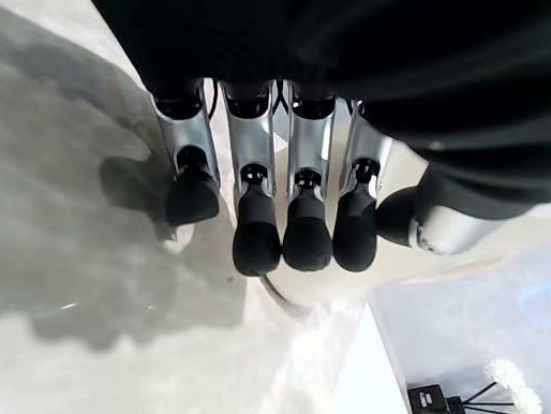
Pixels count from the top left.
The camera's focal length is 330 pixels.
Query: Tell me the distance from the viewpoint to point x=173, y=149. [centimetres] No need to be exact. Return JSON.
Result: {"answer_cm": 13}
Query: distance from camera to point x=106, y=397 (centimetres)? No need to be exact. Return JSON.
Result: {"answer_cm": 10}
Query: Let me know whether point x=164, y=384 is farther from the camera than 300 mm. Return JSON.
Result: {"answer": false}
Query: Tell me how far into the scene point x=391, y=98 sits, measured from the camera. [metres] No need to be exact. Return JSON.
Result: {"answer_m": 0.07}
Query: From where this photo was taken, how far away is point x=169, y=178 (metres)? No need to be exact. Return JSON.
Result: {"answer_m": 0.16}
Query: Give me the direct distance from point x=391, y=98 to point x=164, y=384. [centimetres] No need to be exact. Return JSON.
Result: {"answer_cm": 11}
